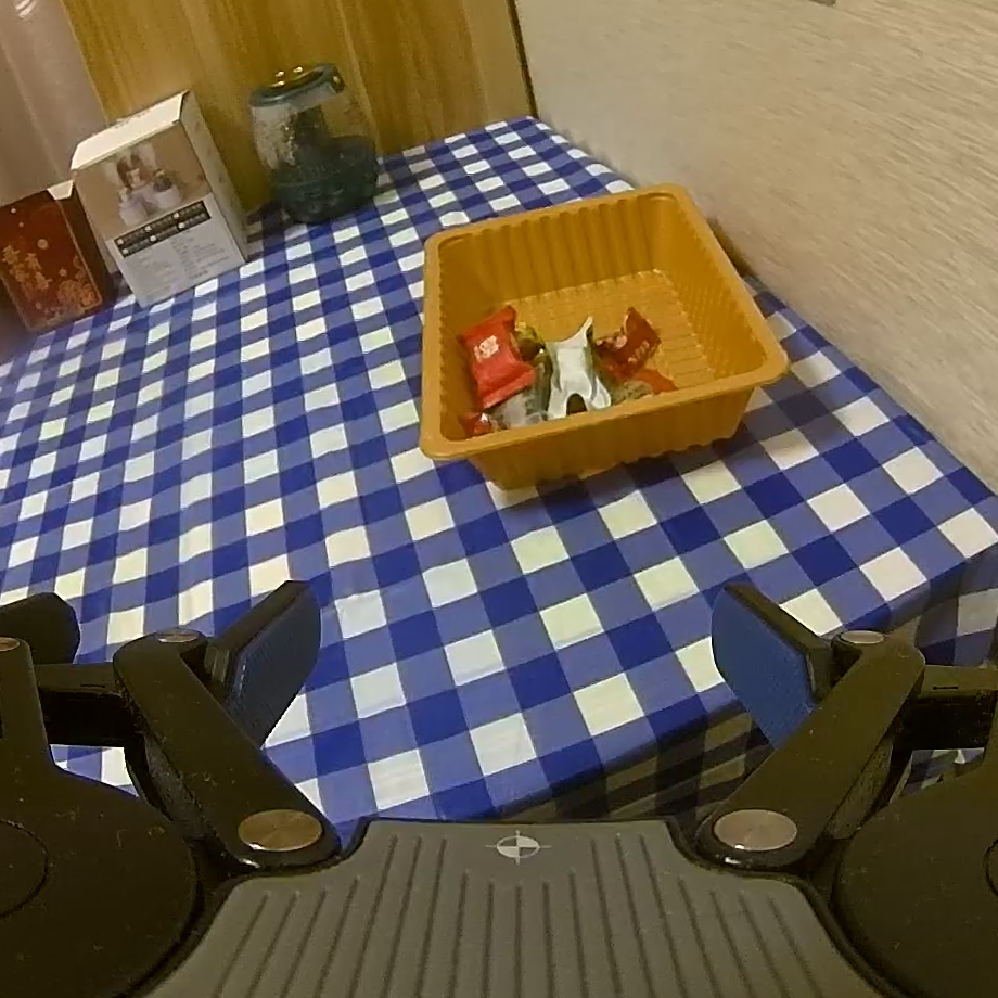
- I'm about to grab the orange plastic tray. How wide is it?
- approx. 8.5 inches
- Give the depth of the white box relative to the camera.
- approx. 30.1 inches
